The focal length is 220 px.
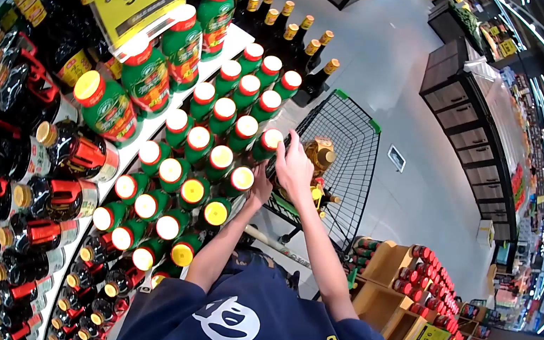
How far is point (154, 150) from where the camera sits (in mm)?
443

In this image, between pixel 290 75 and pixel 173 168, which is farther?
pixel 290 75

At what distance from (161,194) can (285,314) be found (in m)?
0.387

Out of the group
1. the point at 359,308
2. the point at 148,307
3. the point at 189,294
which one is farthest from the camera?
the point at 359,308

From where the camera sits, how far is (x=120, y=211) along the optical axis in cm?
44.3

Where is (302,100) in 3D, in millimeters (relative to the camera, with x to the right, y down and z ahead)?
(130, -298, 889)

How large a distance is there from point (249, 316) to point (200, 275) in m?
0.179

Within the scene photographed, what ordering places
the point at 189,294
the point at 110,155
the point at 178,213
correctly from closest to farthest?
the point at 189,294
the point at 110,155
the point at 178,213

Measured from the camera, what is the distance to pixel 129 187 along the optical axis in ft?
1.347

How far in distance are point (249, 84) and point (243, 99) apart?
0.052m

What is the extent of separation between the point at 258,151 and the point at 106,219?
421 millimetres

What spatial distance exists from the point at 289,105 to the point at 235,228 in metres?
0.515

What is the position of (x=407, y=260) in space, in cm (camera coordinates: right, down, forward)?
(92.3, 60.0, 116.9)

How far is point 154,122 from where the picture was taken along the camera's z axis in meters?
0.463

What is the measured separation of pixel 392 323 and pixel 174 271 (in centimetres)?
120.1

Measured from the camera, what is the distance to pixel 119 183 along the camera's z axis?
0.400 m

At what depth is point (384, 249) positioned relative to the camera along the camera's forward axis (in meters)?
1.420

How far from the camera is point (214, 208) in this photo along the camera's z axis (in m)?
0.467

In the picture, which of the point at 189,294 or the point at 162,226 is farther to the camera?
the point at 162,226

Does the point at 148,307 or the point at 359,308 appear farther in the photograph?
the point at 359,308

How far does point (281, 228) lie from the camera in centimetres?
161.2

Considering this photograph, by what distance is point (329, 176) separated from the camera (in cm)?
132.2

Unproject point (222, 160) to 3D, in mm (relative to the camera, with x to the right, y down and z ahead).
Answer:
(-110, -22, 481)
